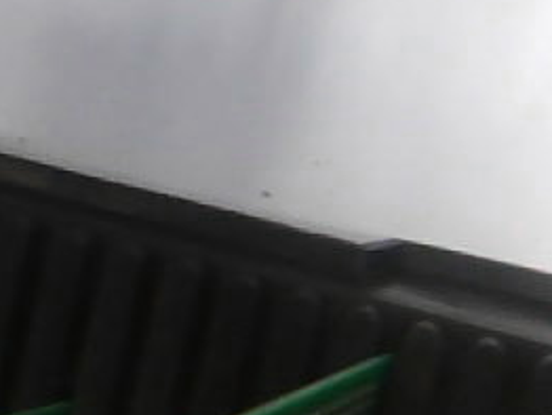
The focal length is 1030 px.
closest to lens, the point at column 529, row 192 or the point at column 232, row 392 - The point at column 232, row 392.
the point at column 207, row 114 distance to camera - 195 mm.
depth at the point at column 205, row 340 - 159 mm.
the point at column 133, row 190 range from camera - 181 mm.
